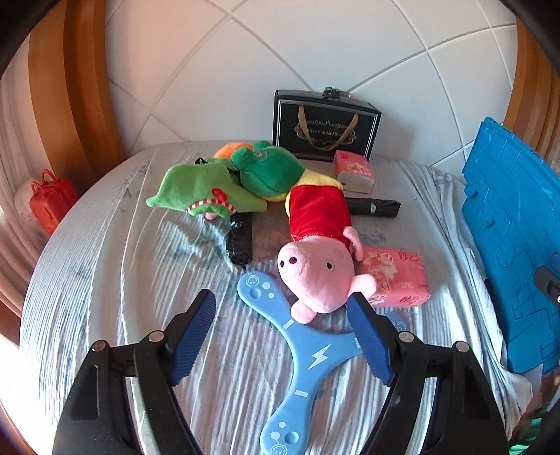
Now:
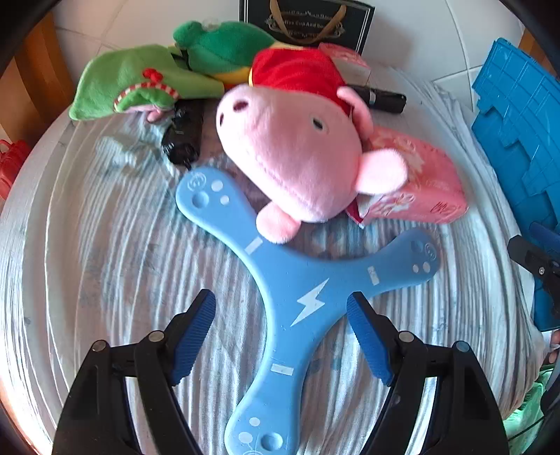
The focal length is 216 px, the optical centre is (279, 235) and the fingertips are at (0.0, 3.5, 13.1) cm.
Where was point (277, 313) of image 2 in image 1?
[300, 362]
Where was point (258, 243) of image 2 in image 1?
[291, 322]
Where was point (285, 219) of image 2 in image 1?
[307, 310]
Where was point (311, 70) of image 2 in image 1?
[328, 214]
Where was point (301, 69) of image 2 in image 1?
[321, 213]
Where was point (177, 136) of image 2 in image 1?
[238, 247]
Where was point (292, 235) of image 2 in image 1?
[311, 319]
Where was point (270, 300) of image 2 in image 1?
[296, 355]
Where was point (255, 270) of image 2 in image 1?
[288, 337]
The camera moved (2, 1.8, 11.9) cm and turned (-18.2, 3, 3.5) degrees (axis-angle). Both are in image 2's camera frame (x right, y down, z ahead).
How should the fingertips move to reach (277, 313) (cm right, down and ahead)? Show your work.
In image 1: (300, 362)
Lens distortion: too large to triangulate
Depth by eye: about 13.8 cm
Right of the camera: about -0.1 cm
Down from the camera: about 5.2 cm
Offset = (right, down, depth) - fingertips = (-0.1, 5.2, 13.8) - (0.0, 3.5, 13.1) = (-0.1, 1.7, 0.7) cm
Would closing now pinch that exact spot? no
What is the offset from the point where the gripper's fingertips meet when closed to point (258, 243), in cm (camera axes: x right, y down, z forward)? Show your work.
In image 1: (291, 322)
Lens distortion: small
With the camera's turn undone = (291, 322) rotated by (18.2, -3, -3.5) degrees = (282, 249)
Parallax in x = 282 - 258 = 24 px
Pixels from centre = 282 - 279 = 3 px
Depth = (focal length * move right - pixels from centre * move ahead) / parallax = (216 * 2 - 3 * 11.9) / 24 = (432 - 35.7) / 24 = 396.3 / 24 = 16.5 cm
Right of the camera = (x - centre x) * depth / focal length = (258 - 279) * 16.5 / 216 = -1.6 cm
Down from the camera = (y - centre y) * depth / focal length = (243 - 235) * 16.5 / 216 = 0.6 cm
Offset = (right, down, depth) - fingertips = (-1.6, 0.6, 16.5) - (0.0, 3.5, 13.1) = (-1.6, -2.9, 3.4) cm
Would closing now pinch that exact spot? no
